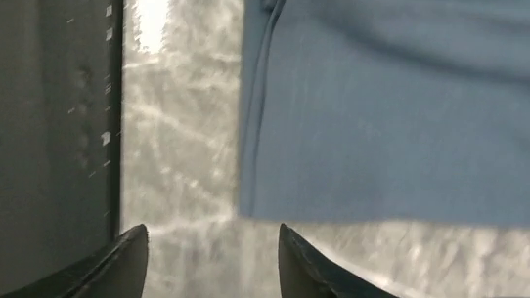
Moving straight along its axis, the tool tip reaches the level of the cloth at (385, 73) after 4 inches.
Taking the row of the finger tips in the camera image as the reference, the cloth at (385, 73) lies above it.
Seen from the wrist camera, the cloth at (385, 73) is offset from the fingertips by 3 inches to the right.
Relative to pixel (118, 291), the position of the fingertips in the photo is higher.
